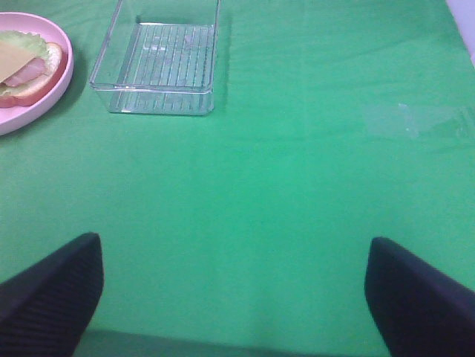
* **fingertip-to-bread distance:** 39.5 centimeters
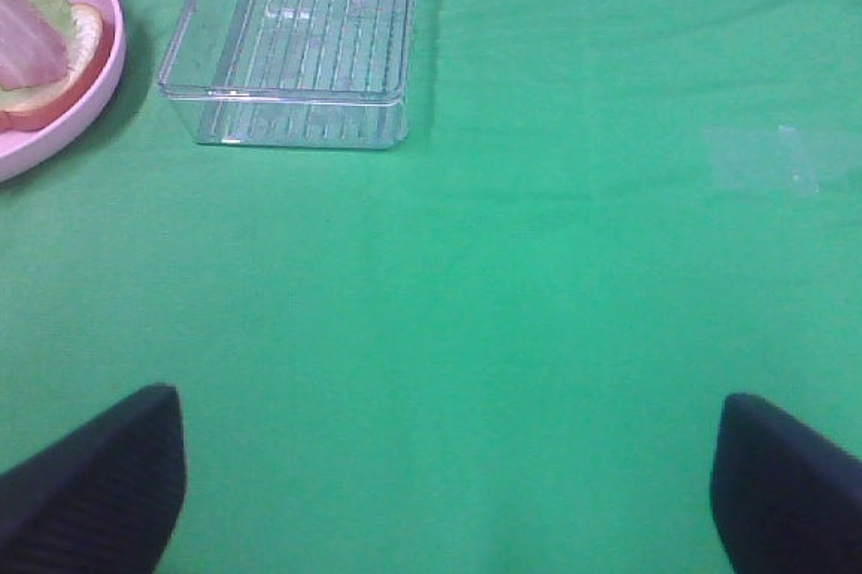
* **fingertip-to-slice at (x=26, y=111) distance:** 39.5 centimeters
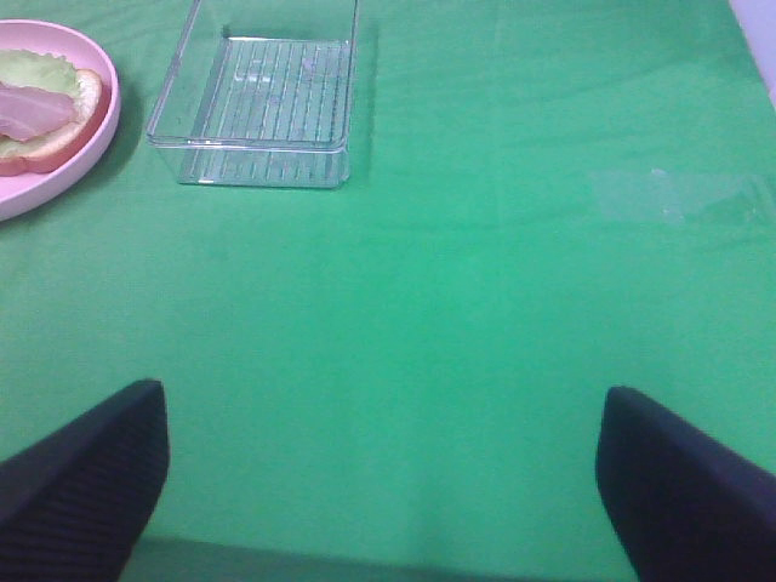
* **fingertip-to-bread distance:** 39.5 centimeters
